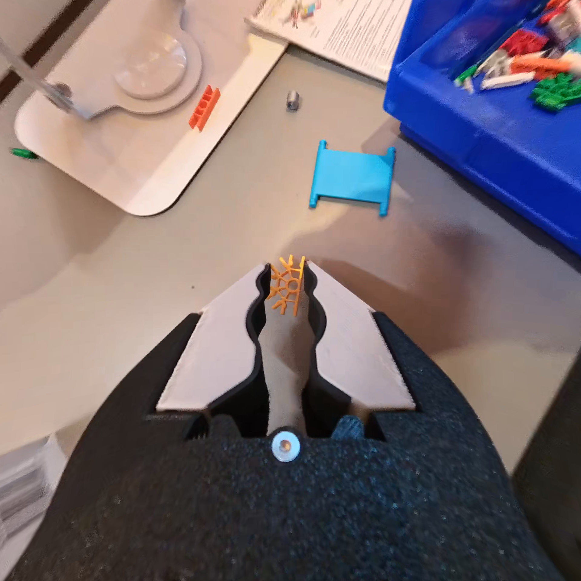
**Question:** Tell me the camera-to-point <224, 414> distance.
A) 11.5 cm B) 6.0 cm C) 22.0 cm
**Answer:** B

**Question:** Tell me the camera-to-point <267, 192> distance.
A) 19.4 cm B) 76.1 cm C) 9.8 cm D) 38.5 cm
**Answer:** A

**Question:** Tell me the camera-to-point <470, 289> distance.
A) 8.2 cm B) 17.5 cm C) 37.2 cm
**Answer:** B

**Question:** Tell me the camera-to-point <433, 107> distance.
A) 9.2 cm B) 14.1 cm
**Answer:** B

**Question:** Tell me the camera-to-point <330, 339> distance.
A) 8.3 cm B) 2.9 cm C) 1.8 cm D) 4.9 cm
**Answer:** A

